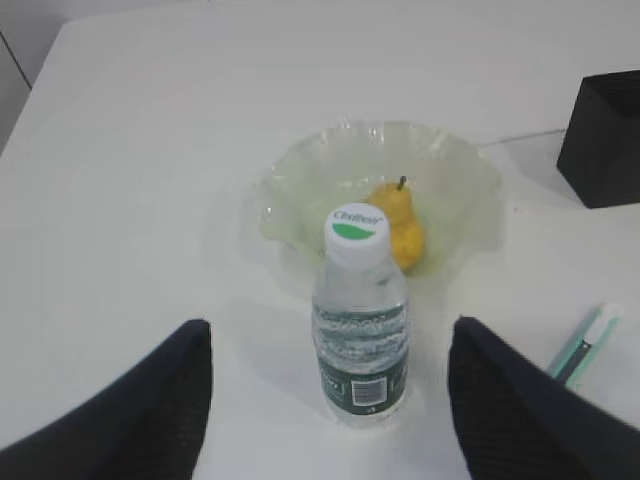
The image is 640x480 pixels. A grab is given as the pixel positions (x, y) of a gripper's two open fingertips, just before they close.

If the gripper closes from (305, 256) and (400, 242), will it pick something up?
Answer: Yes

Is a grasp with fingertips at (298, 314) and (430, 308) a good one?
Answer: No

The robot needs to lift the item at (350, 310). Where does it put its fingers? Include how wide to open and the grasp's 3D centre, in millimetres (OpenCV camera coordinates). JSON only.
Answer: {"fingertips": [[298, 276], [420, 266]], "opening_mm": 63, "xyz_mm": [20, 25, 254]}

